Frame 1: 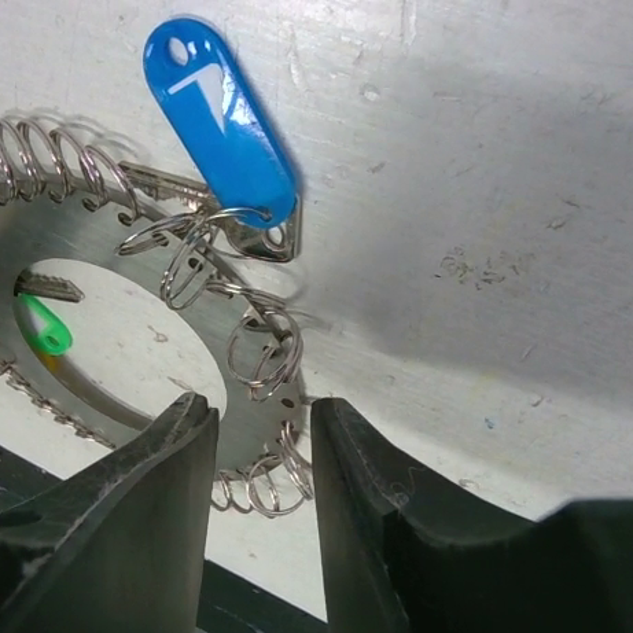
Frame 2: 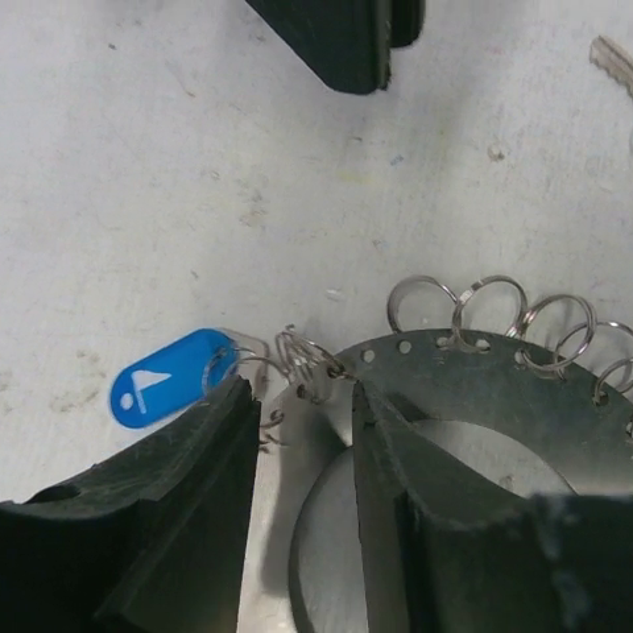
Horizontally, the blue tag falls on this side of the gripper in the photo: left
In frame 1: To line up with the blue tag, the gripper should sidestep left.
